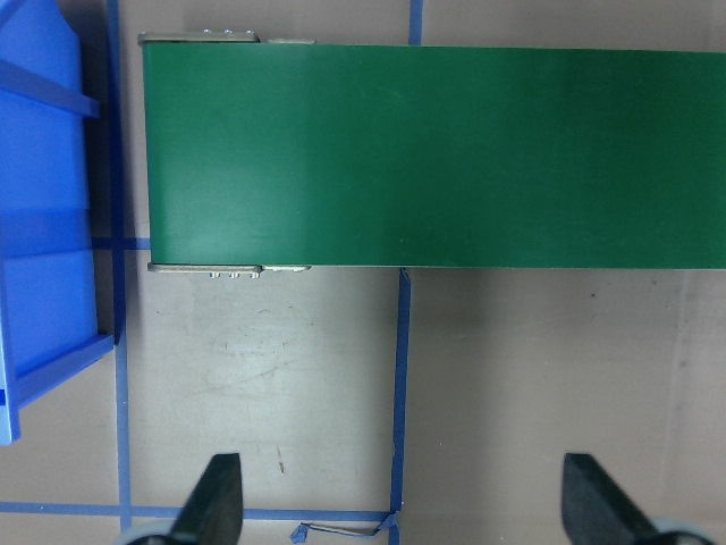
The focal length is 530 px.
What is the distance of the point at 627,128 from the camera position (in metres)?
0.366

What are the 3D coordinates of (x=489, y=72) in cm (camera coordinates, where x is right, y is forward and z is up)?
(8.4, 35.8, 13.8)

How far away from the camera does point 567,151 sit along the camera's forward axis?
36.7 centimetres

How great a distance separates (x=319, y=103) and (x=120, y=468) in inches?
14.04

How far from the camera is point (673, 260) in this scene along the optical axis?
1.227 ft

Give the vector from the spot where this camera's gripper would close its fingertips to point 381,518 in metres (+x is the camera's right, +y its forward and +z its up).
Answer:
(0.002, 0.311, -0.161)

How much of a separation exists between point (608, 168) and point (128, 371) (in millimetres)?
414

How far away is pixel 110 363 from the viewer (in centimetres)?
45.1

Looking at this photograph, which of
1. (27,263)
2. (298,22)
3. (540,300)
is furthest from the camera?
(540,300)

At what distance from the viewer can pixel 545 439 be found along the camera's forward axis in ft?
1.528

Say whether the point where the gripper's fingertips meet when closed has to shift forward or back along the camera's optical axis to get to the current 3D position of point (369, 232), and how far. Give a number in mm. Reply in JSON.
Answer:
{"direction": "forward", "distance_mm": 209}

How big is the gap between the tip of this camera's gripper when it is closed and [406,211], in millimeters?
232

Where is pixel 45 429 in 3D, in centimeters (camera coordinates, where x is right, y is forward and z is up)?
(-27.9, 45.7, -13.5)

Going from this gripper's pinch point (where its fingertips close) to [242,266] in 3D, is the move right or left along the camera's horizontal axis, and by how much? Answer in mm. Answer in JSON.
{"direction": "left", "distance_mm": 100}

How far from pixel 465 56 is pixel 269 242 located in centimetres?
18.5

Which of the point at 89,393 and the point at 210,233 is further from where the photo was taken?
the point at 89,393

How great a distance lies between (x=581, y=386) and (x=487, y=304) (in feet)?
0.366

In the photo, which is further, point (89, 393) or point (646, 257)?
point (89, 393)

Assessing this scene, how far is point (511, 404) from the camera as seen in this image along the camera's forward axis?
0.461m

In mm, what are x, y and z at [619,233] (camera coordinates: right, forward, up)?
(180, 373, 29)

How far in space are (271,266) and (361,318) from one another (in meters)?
0.109

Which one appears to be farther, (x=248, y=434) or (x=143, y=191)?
(x=248, y=434)

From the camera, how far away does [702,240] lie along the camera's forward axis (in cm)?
37.4

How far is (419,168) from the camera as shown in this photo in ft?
1.200

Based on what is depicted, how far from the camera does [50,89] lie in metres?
0.354

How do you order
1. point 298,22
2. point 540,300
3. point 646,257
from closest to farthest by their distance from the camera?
point 646,257, point 298,22, point 540,300

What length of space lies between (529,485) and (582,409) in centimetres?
8.3
